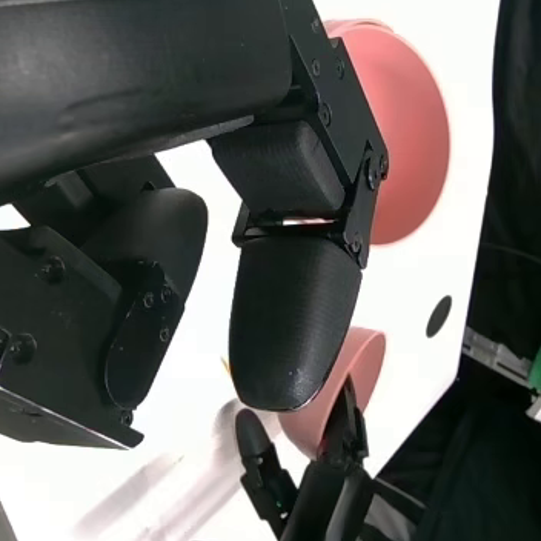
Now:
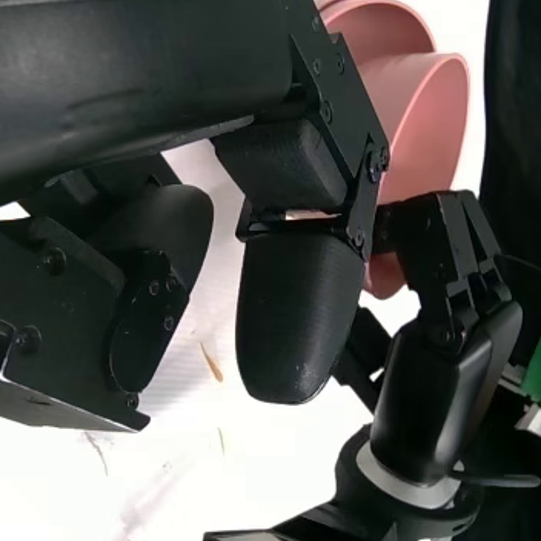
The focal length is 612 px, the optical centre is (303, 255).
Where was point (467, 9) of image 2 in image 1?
[477, 17]
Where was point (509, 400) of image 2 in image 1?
[514, 389]
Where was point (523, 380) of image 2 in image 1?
[529, 373]
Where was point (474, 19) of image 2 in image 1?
[483, 26]
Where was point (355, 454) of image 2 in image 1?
moved
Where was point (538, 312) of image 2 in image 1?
out of view
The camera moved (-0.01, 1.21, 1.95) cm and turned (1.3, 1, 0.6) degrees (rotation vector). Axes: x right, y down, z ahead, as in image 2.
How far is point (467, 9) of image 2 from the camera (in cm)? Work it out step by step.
Same point in image 1: (477, 17)
Lens distortion: small
Corrected for the turn = (477, 17) rotated by (-1.3, -1, -0.6) degrees = (462, 32)
Parallax in y = 32 - 9 = 23 px
Pixels from centre = 32 - 255 = -223 px
Depth = (focal length * move down - pixels from centre * move ahead) / parallax = (612 * 1.21 - (-223) * 1.95) / 23 = (740.52 - (-434.85)) / 23 = 1175.37 / 23 = 51.1 cm
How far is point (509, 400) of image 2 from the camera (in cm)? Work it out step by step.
Same point in image 1: (514, 389)
Lens distortion: small
Corrected for the turn = (514, 389) rotated by (-1.3, -1, -0.6) degrees = (505, 401)
Parallax in x = 505 - 509 = -4 px, too small to triangulate
Depth: about 127.2 cm
